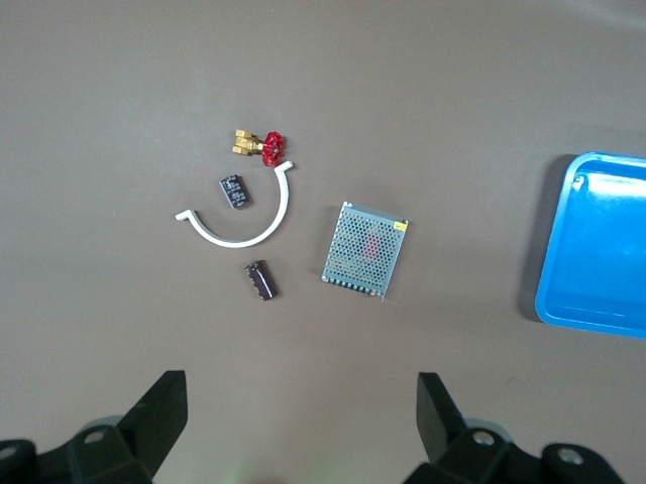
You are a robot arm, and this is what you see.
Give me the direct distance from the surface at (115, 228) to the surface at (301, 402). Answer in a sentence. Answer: Going straight from the surface at (115, 228) to the surface at (301, 402) covers 42cm.
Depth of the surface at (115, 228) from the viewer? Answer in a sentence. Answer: From the viewpoint of this photo, the surface at (115, 228) is 63cm away.
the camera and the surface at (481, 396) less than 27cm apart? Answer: No
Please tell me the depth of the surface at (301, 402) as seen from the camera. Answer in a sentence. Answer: The depth of the surface at (301, 402) is 67cm.
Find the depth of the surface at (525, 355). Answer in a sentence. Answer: The surface at (525, 355) has a depth from the camera of 64cm.
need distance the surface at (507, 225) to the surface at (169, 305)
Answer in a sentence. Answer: The surface at (169, 305) lies at a distance from the surface at (507, 225) of about 56cm.
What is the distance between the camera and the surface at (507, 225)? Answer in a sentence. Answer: Measured from the camera, the surface at (507, 225) is 61cm away.
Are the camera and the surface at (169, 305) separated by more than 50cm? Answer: Yes
